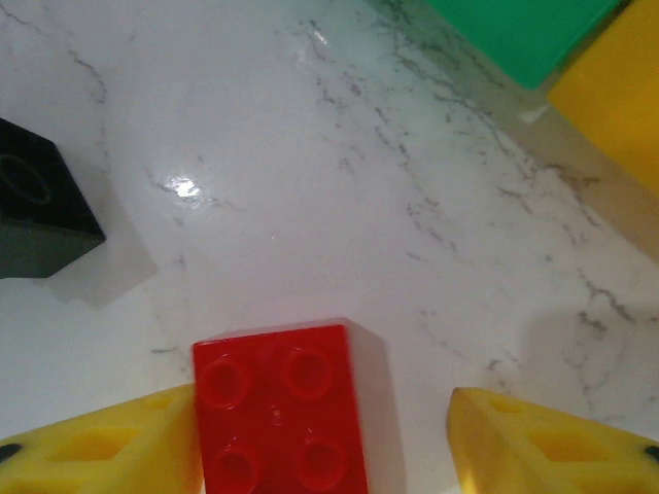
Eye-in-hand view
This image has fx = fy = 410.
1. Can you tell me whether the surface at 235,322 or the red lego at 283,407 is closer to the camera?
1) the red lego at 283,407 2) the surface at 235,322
1)
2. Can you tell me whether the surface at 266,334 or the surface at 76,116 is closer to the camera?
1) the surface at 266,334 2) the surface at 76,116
1)
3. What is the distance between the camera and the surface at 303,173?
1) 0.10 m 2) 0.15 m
1)
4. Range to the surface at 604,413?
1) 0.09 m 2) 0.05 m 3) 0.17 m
1)
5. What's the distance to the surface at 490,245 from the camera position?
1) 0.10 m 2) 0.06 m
1)
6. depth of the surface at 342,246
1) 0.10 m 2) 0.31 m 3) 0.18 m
1)
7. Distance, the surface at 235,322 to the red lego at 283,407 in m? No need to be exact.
0.03 m
